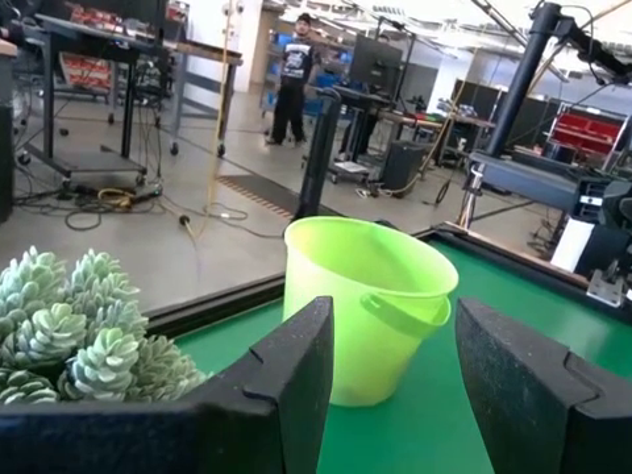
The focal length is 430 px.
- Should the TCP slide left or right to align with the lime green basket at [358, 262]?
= left
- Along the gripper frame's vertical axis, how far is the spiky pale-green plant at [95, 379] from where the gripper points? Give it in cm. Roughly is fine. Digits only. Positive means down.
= 3
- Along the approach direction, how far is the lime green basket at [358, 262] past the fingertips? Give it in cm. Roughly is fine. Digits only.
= 30
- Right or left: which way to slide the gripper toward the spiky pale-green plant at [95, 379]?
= left
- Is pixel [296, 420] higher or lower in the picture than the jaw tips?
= lower
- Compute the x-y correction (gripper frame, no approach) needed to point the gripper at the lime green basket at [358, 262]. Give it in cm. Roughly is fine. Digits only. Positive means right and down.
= [-1, 11]
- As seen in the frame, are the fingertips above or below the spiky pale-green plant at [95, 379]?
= above
